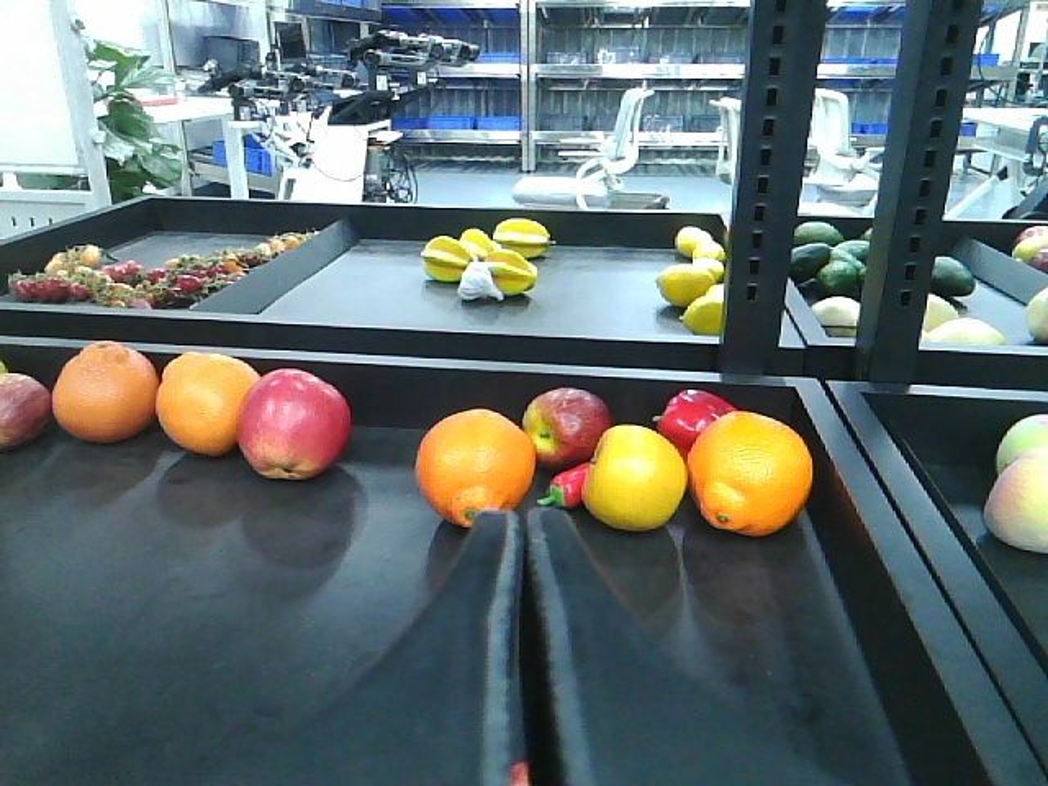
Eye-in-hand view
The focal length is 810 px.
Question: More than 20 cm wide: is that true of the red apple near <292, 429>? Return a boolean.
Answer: false

